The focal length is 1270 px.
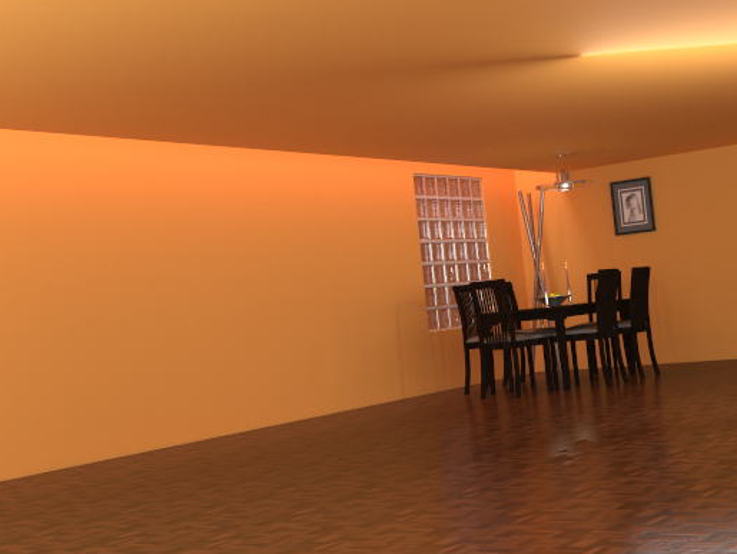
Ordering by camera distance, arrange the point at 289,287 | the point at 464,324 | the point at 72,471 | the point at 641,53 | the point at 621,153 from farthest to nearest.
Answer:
1. the point at 621,153
2. the point at 464,324
3. the point at 289,287
4. the point at 72,471
5. the point at 641,53

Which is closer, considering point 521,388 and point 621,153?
point 521,388

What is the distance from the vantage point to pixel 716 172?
10200 millimetres

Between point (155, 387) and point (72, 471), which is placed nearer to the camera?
point (72, 471)

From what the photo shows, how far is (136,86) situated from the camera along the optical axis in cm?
543

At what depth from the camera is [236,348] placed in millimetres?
8015

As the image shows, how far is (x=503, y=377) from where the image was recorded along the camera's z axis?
10734mm

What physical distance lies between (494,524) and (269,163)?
200 inches

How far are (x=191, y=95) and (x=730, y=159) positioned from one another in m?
5.75

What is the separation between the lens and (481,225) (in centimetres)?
1073

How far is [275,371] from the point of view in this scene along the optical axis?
8.30 meters

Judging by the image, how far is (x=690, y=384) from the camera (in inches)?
318

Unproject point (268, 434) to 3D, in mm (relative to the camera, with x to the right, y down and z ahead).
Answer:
(-595, 938, 7603)

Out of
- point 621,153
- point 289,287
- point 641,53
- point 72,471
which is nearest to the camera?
point 641,53

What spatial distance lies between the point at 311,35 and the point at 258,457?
7.91ft

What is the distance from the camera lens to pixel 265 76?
5.48 meters

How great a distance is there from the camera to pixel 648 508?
12.2 ft

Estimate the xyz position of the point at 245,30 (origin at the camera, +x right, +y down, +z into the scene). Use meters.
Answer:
(-0.44, -0.89, 4.60)

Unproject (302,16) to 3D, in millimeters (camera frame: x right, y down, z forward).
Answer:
(-231, -917, 4460)

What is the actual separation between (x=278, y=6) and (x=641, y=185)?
678 centimetres

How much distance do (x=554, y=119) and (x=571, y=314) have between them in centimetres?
168

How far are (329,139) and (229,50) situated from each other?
270 cm

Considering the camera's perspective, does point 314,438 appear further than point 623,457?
Yes
